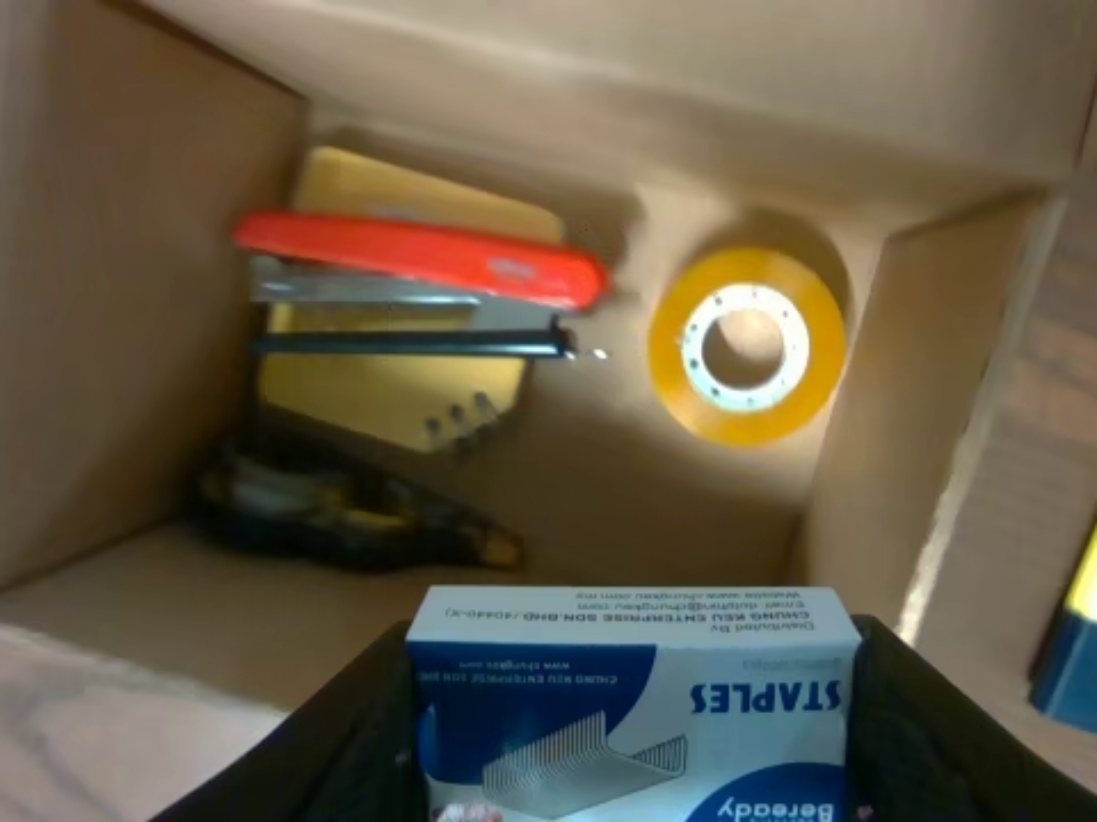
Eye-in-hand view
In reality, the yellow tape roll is 5.6 centimeters wide.
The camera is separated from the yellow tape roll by 20.7 centimeters.
